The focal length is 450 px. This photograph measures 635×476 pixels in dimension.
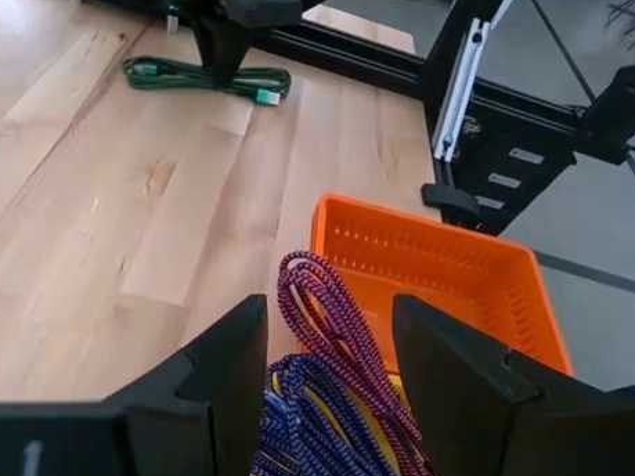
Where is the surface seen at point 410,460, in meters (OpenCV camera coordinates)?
(0.039, 0.095, 0.193)

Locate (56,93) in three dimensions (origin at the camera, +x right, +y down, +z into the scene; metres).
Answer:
(-0.227, -0.126, 0.374)

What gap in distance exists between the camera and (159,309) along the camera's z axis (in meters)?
0.280

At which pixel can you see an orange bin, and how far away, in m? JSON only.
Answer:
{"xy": [442, 263], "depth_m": 0.322}

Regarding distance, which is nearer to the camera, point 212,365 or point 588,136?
point 212,365

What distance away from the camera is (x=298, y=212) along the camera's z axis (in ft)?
1.226

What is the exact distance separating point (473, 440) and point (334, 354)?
13.0cm

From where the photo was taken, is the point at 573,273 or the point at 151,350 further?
the point at 573,273

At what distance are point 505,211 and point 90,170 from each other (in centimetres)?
55.9

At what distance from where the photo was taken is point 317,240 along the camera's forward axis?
0.857 ft

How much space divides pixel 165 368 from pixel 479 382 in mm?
48

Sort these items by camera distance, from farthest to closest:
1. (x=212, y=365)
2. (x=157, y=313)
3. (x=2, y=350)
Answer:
(x=157, y=313), (x=2, y=350), (x=212, y=365)

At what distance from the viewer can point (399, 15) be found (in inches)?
120.48

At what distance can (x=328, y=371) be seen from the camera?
0.637 feet

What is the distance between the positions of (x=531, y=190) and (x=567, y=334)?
102.5 cm

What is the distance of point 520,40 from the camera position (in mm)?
3134

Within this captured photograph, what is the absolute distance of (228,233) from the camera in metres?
0.336

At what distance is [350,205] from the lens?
291 millimetres
